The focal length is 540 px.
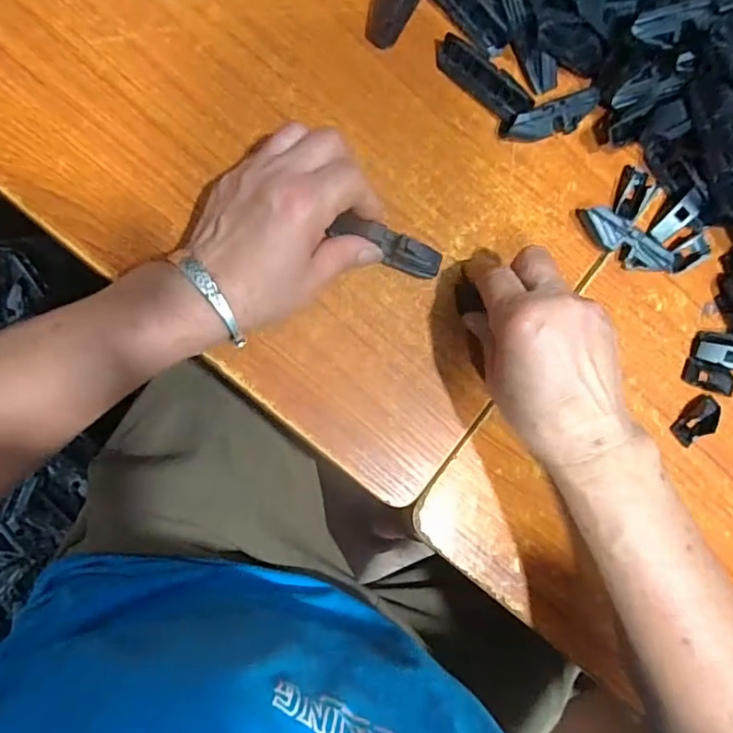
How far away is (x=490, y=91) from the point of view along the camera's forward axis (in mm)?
392

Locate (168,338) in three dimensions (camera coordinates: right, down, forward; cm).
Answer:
(-10.3, -1.3, 28.3)

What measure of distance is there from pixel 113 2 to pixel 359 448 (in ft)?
1.056

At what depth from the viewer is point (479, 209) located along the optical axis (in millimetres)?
385

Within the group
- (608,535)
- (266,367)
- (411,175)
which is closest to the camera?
(608,535)

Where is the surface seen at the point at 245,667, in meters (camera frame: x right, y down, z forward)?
(-0.055, 0.136, 0.232)

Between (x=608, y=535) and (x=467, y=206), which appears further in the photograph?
(x=467, y=206)

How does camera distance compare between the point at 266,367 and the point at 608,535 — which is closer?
the point at 608,535

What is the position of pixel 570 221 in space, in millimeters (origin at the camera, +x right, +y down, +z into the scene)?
(146, -102, 398)

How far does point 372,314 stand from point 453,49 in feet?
0.639

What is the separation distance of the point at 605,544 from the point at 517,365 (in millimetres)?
105

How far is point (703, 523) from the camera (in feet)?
1.279

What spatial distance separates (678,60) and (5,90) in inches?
17.00

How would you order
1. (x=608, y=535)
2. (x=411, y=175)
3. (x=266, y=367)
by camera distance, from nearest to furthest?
(x=608, y=535) < (x=266, y=367) < (x=411, y=175)

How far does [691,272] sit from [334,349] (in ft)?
0.900

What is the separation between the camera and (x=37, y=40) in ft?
1.140

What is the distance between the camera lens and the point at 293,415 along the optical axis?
0.343 m

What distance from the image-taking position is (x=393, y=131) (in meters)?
0.383

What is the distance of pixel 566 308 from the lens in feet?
0.965

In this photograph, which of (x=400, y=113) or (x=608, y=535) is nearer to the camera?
(x=608, y=535)

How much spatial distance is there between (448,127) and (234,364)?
0.221 m

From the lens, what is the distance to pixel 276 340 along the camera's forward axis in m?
0.345

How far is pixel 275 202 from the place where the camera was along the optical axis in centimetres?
28.6
